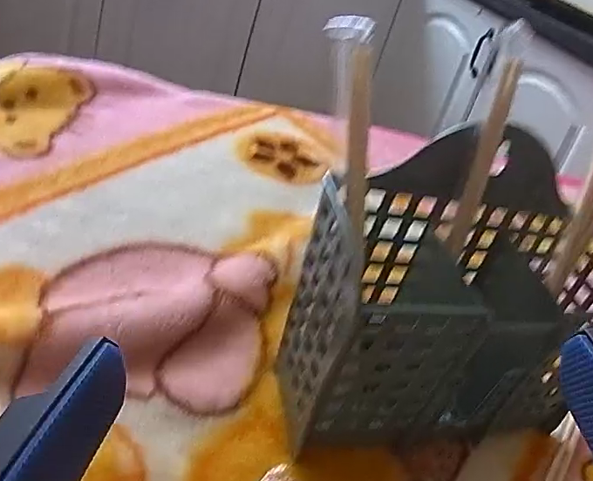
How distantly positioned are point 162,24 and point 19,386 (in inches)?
48.69

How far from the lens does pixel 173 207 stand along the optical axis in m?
0.395

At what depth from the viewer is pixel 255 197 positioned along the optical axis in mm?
437

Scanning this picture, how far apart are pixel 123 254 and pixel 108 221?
0.115 feet

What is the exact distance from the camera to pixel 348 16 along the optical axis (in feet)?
4.698

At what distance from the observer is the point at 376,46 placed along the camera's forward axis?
4.999 ft

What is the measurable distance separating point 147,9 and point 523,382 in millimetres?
1284

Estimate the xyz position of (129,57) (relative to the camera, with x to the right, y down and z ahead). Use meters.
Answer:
(-0.447, -0.475, 1.314)

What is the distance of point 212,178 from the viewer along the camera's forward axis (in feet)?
1.449

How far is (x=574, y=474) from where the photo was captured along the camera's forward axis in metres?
0.277

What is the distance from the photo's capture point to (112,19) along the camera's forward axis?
1229 mm

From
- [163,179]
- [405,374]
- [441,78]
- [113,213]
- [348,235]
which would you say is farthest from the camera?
[441,78]

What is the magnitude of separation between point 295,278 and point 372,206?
0.112 meters

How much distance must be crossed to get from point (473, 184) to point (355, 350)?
10.3 centimetres

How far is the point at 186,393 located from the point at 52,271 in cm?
11.7

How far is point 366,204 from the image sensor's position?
247 millimetres

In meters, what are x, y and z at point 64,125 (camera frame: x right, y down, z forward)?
(-0.211, -0.099, 0.445)

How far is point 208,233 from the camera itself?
1.259 ft

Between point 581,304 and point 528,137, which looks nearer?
point 528,137

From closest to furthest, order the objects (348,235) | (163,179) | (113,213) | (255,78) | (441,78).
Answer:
(348,235) < (113,213) < (163,179) < (441,78) < (255,78)

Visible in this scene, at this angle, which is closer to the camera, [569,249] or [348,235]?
[348,235]

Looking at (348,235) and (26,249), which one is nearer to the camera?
(348,235)

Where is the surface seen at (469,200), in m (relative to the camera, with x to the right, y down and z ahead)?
(0.085, -0.019, 0.256)
